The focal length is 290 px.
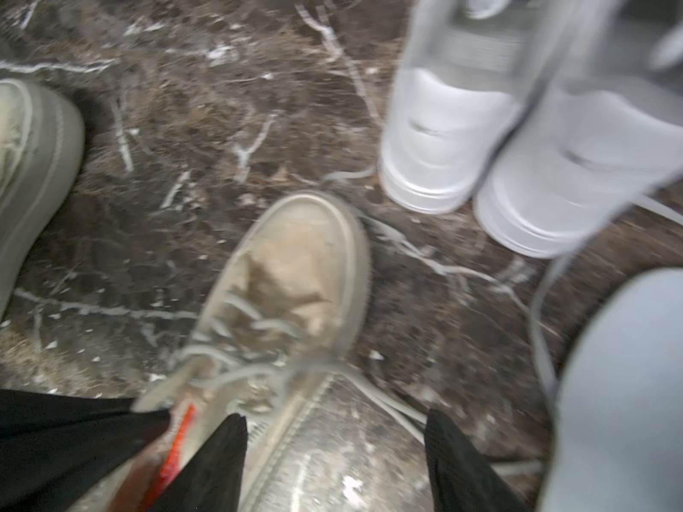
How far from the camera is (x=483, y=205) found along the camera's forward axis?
20.9 centimetres

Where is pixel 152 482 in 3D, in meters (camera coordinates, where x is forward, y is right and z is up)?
(0.136, -0.094, -0.105)

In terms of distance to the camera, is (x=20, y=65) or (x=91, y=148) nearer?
(x=91, y=148)

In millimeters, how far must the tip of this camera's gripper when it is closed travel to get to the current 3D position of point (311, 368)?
76

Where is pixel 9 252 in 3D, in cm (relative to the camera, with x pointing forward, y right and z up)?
(23.8, -28.9, 0.3)

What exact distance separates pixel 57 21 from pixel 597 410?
2.021 feet

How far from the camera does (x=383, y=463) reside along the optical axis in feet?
0.630

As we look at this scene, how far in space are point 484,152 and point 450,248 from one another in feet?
0.238

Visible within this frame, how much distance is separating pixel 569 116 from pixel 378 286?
140mm

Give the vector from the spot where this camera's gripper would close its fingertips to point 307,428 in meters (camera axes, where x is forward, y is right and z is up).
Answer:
(0.107, -0.021, -0.062)

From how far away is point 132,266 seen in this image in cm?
24.3

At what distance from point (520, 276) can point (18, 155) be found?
1.341 ft

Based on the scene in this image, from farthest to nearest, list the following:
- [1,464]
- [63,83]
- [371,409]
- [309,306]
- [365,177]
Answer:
[63,83] > [365,177] > [371,409] > [309,306] > [1,464]

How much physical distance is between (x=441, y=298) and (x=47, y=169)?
0.349 metres

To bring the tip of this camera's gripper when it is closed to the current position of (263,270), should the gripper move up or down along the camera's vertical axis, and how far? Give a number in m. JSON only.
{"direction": "up", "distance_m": 0.044}

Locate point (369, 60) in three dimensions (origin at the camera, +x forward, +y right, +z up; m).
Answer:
(0.276, 0.026, 0.171)

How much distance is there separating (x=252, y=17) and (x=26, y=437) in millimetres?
359

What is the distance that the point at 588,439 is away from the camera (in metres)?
0.174

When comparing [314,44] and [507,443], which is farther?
[314,44]

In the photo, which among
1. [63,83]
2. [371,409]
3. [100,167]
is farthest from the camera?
[63,83]

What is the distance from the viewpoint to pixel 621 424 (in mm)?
176

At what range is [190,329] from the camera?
0.739ft

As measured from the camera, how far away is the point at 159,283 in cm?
23.7

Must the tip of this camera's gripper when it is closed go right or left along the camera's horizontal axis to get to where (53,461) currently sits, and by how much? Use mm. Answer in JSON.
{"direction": "left", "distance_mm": 103}

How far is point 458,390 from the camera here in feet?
0.655

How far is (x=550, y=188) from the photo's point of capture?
15.2 centimetres

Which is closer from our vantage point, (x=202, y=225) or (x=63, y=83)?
(x=202, y=225)
